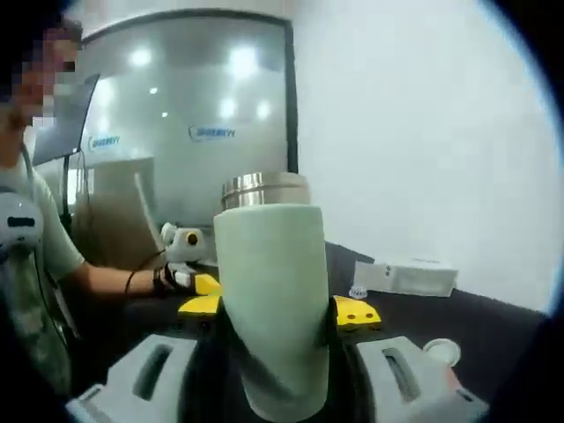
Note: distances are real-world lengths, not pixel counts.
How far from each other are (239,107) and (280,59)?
0.491m

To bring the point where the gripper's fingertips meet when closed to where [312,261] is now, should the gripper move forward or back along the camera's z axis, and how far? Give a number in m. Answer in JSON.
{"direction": "back", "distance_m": 0.047}

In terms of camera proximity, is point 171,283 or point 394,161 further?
point 394,161

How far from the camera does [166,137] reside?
763 millimetres

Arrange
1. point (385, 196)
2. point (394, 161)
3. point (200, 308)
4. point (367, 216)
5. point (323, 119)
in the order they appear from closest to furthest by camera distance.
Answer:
1. point (200, 308)
2. point (394, 161)
3. point (385, 196)
4. point (367, 216)
5. point (323, 119)

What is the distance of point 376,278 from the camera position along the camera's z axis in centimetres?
34.4

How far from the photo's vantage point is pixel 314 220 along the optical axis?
8.4 centimetres

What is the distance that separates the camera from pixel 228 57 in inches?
31.61

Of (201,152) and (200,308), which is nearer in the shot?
(200,308)

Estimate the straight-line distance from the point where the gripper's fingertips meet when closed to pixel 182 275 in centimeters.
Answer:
21.1

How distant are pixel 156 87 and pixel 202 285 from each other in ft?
3.510

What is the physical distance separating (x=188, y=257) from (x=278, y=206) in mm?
304

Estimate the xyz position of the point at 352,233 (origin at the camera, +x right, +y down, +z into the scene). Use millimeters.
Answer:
(264, 82, 647)

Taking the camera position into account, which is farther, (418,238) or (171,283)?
(418,238)

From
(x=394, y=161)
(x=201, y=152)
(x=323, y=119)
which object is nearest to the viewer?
(x=394, y=161)

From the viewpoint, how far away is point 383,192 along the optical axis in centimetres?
50.3

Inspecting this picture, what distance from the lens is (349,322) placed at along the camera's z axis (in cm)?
7.0

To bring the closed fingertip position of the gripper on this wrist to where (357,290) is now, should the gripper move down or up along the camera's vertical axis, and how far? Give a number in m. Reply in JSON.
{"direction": "down", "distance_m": 0.113}

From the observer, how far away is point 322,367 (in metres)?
0.076

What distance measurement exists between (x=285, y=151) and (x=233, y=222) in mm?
991

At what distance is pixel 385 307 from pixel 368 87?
646 mm

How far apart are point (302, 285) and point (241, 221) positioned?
0.038 metres

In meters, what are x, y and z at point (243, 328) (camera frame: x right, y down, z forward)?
(-0.017, 0.056, 0.075)

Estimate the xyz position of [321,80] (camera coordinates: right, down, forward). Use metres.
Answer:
(0.194, -0.619, 0.713)

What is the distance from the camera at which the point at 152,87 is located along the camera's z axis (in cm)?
67.3

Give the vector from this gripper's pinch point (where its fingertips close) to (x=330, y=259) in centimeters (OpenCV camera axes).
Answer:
(15.0, 10.3, 44.8)

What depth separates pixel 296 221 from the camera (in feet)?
0.253
